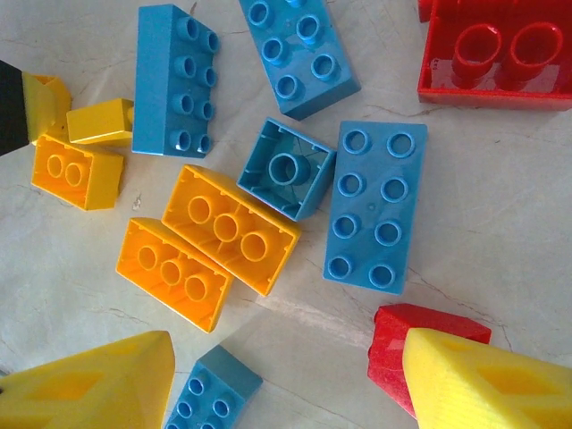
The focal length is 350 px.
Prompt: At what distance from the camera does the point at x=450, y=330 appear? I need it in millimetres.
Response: 128 millimetres

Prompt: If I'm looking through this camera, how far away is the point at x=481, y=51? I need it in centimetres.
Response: 11.8 centimetres

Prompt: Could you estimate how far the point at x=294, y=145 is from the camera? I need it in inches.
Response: 6.0 inches

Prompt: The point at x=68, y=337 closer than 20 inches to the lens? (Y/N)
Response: Y

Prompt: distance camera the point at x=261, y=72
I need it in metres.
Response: 0.166 metres

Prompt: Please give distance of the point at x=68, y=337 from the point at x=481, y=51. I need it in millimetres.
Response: 286 millimetres

